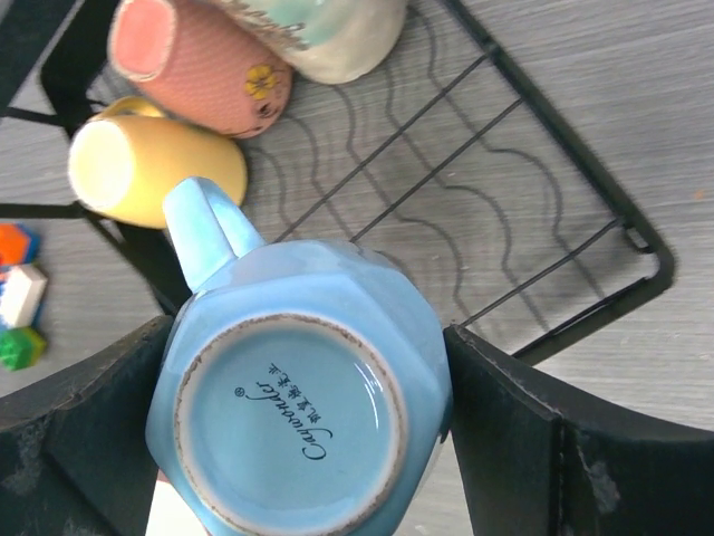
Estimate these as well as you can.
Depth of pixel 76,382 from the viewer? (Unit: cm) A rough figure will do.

Maybe 9 centimetres.

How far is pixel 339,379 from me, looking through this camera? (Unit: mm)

95 millimetres.

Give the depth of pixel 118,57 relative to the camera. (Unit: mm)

276 millimetres or so.

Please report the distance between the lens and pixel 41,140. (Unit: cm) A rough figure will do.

It's roughly 50 centimetres from the lens.

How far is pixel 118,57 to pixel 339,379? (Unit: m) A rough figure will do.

Just about 0.27 metres.

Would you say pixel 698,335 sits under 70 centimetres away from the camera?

yes

